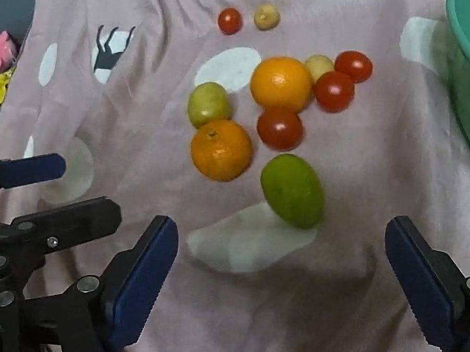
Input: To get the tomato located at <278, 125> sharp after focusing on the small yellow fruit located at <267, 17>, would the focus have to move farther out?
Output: no
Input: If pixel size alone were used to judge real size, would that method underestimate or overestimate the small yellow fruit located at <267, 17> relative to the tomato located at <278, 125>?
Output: underestimate
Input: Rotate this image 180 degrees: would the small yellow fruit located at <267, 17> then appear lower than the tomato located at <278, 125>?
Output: yes
